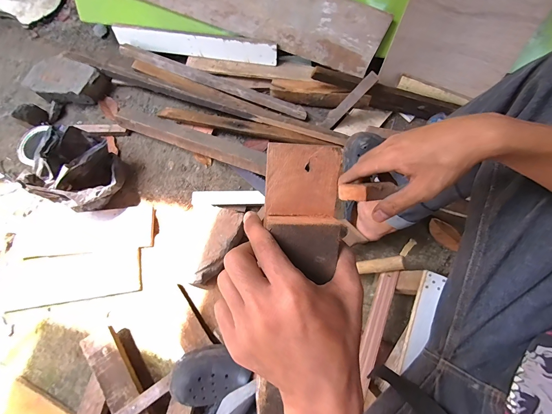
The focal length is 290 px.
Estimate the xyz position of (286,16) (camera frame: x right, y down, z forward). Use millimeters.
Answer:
(27, -522, 789)

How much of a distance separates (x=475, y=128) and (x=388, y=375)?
361 millimetres

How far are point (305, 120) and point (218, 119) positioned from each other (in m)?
0.257

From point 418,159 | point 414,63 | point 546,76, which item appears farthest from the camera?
point 414,63

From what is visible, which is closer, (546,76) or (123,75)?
(546,76)

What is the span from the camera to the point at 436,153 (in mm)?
278

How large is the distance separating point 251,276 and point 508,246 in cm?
35.1

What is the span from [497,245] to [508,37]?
2.275 feet

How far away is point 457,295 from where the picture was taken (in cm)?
39.8

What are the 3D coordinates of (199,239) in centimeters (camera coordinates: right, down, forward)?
(-20.5, 8.6, 76.8)

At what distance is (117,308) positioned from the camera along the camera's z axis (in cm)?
72.7

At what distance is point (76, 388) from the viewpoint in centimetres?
68.6

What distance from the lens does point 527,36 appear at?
74.6cm

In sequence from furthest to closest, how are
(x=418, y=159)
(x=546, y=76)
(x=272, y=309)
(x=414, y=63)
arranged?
(x=414, y=63) > (x=546, y=76) > (x=418, y=159) > (x=272, y=309)

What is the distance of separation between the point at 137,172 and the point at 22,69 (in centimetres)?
57.5

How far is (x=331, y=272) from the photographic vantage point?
237 millimetres

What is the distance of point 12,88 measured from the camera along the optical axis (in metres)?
0.917

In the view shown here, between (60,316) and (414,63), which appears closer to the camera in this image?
(60,316)

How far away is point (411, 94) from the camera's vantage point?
2.591 ft

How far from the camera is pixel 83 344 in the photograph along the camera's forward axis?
0.638 m

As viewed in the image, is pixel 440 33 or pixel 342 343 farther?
pixel 440 33

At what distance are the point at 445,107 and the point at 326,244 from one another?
775 millimetres

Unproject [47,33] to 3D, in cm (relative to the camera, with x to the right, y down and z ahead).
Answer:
(-77.3, -58.8, 97.4)
